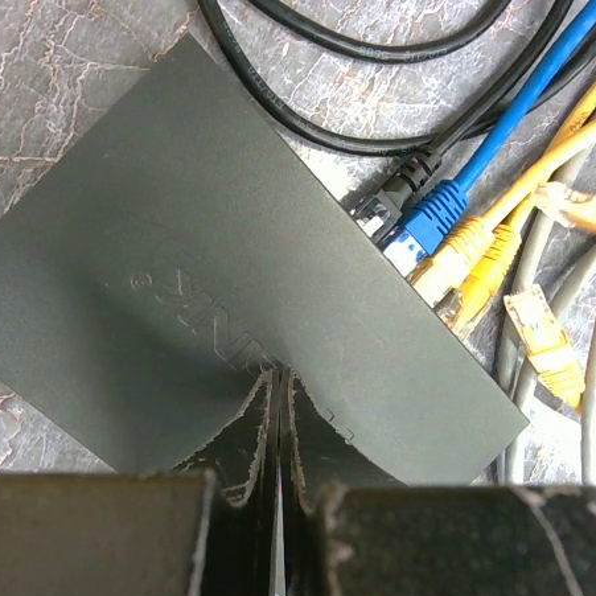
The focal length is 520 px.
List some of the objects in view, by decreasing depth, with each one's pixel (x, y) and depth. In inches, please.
- yellow ethernet cable: [485, 279]; 6.8 in
- yellow ethernet cable: [440, 272]; 6.5 in
- black ethernet cable: [301, 25]; 6.1 in

